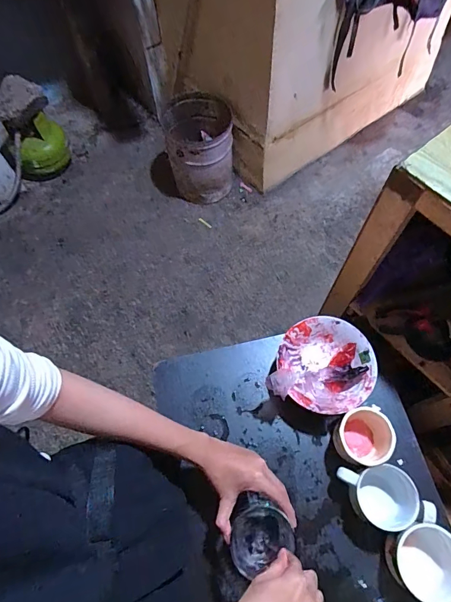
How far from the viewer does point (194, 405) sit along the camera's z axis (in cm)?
63.5

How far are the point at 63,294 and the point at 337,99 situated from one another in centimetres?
145.9

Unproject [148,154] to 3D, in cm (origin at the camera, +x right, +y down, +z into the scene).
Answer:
(-37.5, -72.4, 187.4)

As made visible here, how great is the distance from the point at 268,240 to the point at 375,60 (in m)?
0.898

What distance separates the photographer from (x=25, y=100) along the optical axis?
158.1 centimetres

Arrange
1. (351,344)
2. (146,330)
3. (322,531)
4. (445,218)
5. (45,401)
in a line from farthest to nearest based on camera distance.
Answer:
(146,330), (351,344), (322,531), (445,218), (45,401)

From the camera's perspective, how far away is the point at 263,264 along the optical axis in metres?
1.557

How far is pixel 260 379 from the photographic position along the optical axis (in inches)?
25.45

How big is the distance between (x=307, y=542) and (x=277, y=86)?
1.398m

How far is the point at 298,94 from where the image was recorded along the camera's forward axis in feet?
4.782

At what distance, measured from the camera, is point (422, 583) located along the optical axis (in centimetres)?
48.4

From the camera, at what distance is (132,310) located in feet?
4.998

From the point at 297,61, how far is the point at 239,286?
2.774 feet

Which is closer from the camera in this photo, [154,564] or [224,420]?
[154,564]

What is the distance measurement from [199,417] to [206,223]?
1125 millimetres

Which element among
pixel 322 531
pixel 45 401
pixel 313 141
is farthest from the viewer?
pixel 313 141

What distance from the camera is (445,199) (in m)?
0.435

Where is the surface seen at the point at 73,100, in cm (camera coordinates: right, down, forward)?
(-80.3, -107.5, 204.9)

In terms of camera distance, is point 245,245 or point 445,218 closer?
point 445,218

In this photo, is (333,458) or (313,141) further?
(313,141)

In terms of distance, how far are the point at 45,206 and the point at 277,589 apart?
5.798ft

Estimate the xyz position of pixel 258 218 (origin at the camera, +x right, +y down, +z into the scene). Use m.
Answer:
(0.150, -0.363, 1.660)

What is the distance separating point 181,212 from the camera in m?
1.690
